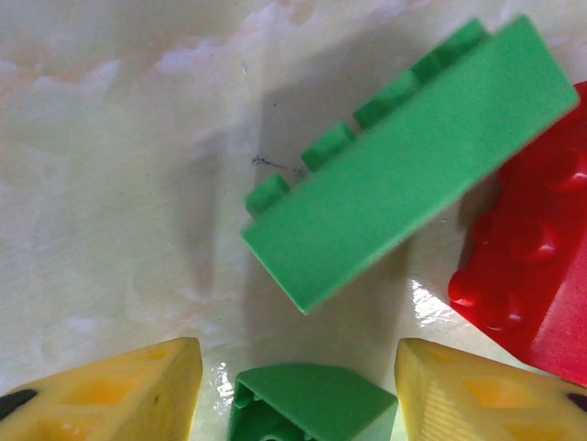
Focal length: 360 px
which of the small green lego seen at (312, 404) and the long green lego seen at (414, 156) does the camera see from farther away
small green lego
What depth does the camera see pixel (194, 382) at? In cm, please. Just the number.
8.6
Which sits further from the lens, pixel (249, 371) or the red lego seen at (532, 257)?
pixel (249, 371)
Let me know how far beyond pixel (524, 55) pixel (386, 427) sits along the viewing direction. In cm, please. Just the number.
3.1
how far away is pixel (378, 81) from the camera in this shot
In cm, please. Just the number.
9.2
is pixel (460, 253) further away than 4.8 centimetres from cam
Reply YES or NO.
YES
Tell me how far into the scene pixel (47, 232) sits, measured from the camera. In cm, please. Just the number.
9.2
